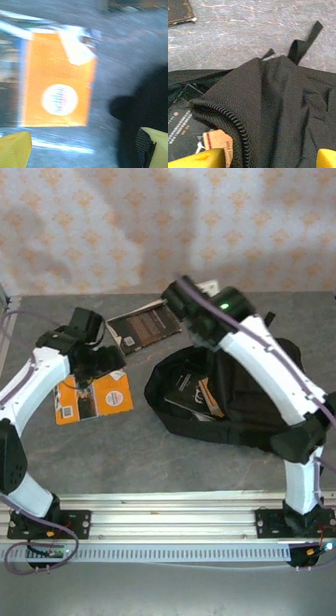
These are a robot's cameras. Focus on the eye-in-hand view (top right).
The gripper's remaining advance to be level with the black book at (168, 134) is 17 cm.
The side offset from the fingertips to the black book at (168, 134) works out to 17 cm to the left.
